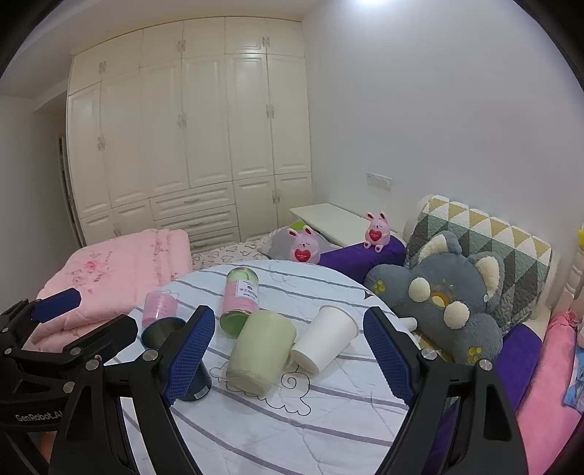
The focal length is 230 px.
**Question:** If you stretched a string from the grey plush toy at column 448, row 303 straight to the pink-labelled canister at column 240, row 302, how long would it be? No need to be exact.
**Answer:** 67 cm.

**Question:** If you stretched a string from the pale green cup at column 260, row 352 straight to pixel column 127, row 175, how long would it be? No need to be exact.
**Answer:** 204 cm.

**Question:** If you stretched a string from the striped cloth at column 328, row 432 straight to the small pink cup at column 158, row 310, how long would it be? No need to be exact.
**Answer:** 33 cm.

**Question:** If you stretched a string from the blue metal cup at column 161, row 331 straight to the white paper cup at column 325, row 344, how long would it be? No need to be exact.
**Answer:** 22 cm.

**Question:** If you stretched a string from pixel column 404, row 216 straight to pixel column 177, row 178, how long would it be? No need to be exact.
**Answer:** 181 cm.

**Question:** If you stretched a string from pixel column 211, row 236 straight to pixel column 154, row 234, how long would it be? No need to be exact.
**Answer:** 73 cm.

